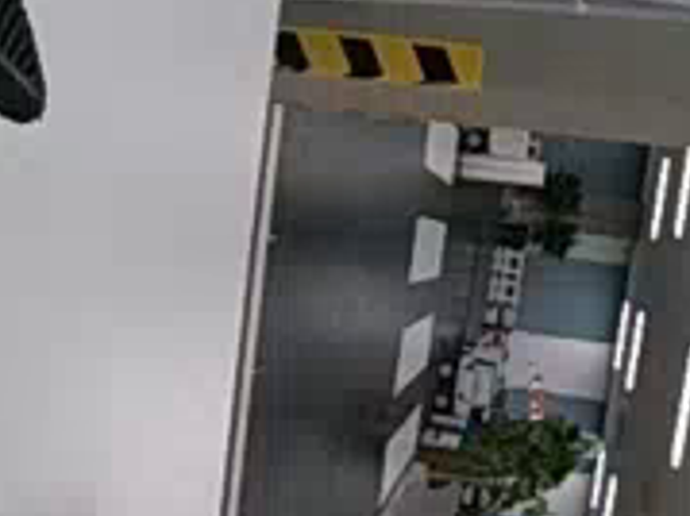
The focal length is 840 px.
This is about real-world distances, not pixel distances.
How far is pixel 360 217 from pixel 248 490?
6.002ft

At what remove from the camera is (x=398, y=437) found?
23.471 ft

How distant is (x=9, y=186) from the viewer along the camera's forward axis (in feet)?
1.080

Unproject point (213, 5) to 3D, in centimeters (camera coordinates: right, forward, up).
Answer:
(-7.4, 48.9, 14.3)

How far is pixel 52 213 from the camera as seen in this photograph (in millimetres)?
359

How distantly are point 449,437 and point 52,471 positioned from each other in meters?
9.008

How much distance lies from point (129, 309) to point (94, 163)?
3.30 inches

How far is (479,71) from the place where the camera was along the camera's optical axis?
2042 millimetres

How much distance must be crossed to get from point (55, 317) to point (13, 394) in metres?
0.040

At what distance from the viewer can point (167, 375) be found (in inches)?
19.07

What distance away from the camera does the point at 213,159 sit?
51.4cm

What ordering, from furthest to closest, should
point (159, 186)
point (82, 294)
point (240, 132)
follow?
point (240, 132) > point (159, 186) > point (82, 294)

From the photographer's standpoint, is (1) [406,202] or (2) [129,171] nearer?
(2) [129,171]

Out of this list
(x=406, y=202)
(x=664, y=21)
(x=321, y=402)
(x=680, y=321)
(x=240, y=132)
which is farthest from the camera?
(x=680, y=321)

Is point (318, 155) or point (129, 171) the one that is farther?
point (318, 155)

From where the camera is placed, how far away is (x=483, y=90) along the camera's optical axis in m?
2.139

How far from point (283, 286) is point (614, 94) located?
1843mm

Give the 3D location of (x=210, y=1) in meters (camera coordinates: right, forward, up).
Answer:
(-0.075, 0.481, 0.142)

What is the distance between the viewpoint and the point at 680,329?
347.29 inches

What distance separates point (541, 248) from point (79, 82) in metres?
13.197

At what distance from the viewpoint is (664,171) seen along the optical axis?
10.951 metres

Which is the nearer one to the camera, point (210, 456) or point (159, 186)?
point (159, 186)

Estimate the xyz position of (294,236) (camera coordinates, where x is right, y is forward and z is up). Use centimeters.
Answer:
(-21.0, 359.1, 8.5)
